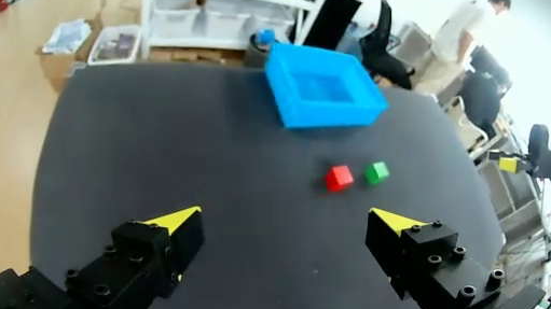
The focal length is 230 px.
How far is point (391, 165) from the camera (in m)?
0.453
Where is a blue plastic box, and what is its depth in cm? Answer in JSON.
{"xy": [324, 87], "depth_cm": 52.0}
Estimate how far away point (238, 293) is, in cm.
21.2
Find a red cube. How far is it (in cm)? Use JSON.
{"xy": [338, 179], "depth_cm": 34.1}
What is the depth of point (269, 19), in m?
1.436
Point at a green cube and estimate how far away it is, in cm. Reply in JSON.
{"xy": [376, 171], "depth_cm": 38.4}
